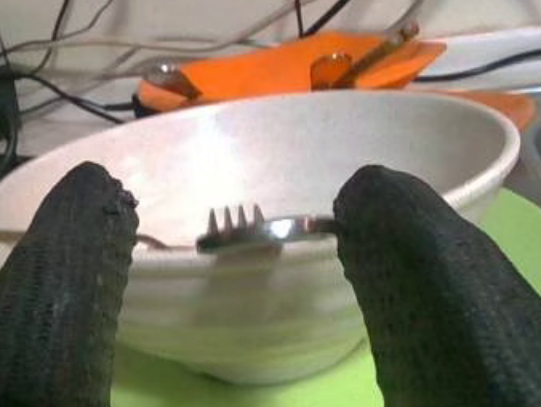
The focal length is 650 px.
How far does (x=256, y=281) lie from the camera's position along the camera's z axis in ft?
0.450

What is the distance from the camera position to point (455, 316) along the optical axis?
0.233ft

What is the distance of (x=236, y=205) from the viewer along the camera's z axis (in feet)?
0.854

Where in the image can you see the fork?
(263, 226)

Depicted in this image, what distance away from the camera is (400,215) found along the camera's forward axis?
0.088 meters

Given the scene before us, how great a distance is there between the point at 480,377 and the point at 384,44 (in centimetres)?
25.3

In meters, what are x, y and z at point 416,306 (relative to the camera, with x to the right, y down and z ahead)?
(0.017, 0.012, 0.079)

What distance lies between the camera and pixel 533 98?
0.484 metres

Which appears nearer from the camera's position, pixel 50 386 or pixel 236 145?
pixel 50 386

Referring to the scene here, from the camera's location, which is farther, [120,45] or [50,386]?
[120,45]

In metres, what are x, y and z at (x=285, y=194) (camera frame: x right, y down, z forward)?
(0.005, -0.003, 0.258)

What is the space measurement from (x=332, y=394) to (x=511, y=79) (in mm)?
416

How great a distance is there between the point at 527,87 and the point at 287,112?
0.303 meters

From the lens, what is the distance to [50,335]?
0.208 feet

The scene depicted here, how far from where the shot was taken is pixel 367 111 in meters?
0.252

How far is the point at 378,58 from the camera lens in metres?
0.307

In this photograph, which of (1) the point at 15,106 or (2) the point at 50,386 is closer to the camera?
(2) the point at 50,386

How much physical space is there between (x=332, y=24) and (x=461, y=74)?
121mm
